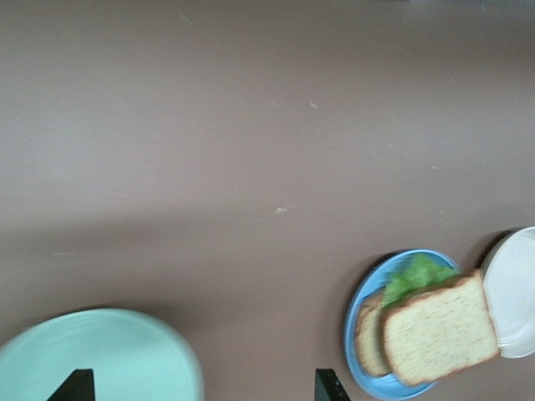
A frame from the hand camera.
Query: Should the end effector go left or right so it's aligned with the blue plate located at (386,387)? Return JSON.
Result: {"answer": "right"}
Query: Along the approach vector, what's the offset from the TCP to the blue plate located at (386,387)? Give it in millimetres. Return JSON.
Result: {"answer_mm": 300}
Query: How far are the gripper fingertips from the lettuce located at (422,272)? Give it in millimetres. Return JSON.
Result: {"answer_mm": 382}
